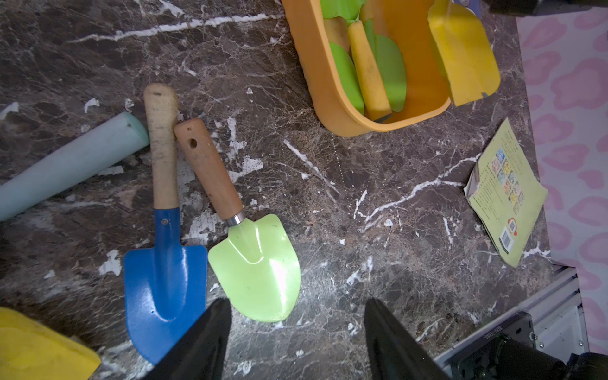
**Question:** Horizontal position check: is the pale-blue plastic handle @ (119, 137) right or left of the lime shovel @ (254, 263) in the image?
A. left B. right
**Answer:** A.

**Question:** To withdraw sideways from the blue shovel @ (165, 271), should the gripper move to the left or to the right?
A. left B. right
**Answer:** B.

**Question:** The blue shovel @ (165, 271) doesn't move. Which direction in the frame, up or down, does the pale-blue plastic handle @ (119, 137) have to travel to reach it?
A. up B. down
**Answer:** B.

